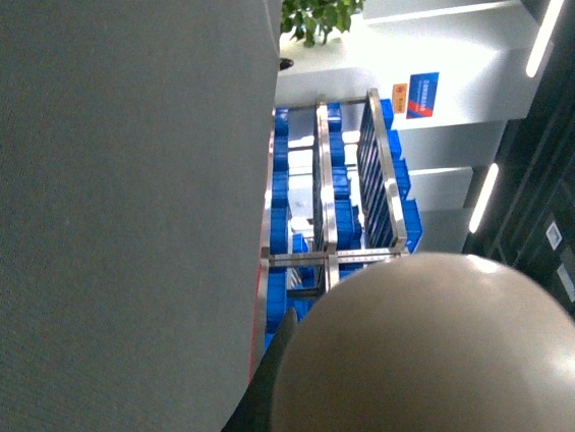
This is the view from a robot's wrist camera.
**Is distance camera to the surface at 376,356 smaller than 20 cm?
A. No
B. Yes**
B

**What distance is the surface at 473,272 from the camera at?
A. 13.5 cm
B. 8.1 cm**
B

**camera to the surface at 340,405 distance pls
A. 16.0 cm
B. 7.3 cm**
B

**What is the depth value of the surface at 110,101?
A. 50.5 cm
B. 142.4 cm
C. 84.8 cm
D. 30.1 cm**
D

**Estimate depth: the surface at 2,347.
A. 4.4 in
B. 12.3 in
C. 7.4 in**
C

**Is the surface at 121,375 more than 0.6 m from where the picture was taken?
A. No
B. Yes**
A

